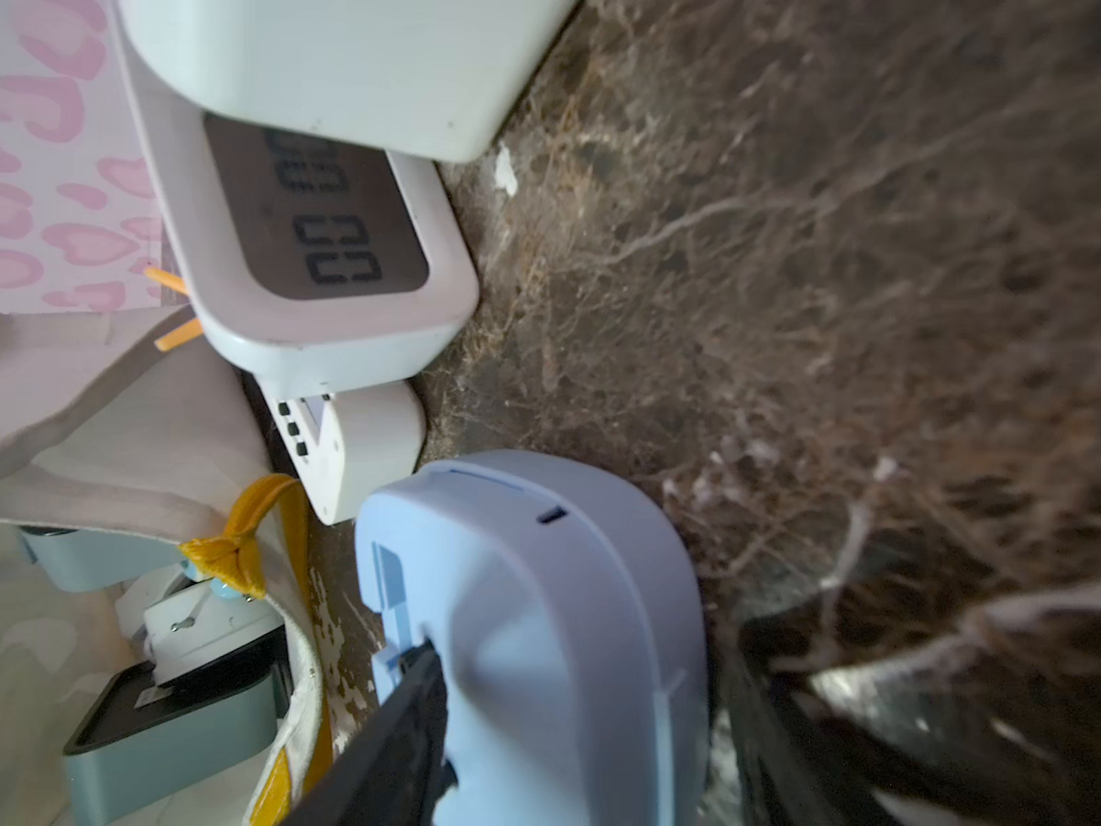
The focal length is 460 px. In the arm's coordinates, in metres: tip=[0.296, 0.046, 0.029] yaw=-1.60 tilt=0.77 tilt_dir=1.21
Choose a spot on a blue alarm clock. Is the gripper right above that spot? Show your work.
Blue alarm clock: at (535, 544)
Spot straight below the gripper: (586, 678)
Gap right in the picture: about -0.004 m
Gap up in the picture: about 0.031 m
Picture right, in the arm's axes = (cos(yaw), sin(yaw)) = (cos(-1.60), sin(-1.60)) = (-0.029, -1.000)
Picture up, in the arm's axes = (-sin(yaw), cos(yaw)) = (1.000, -0.029)
Move = gap right * picture right + gap up * picture up = -0.004 * (-0.029, -1.000) + 0.031 * (1.000, -0.029) = (0.031, 0.003) m
Target = tip + move = (0.296, 0.046) + (0.031, 0.003) = (0.327, 0.049) m
Distance to move = sqrt(0.031^2 + 0.003^2) = 0.031 m
Lined up (within 0.02 m)? 0.031 >= 0.02, so no
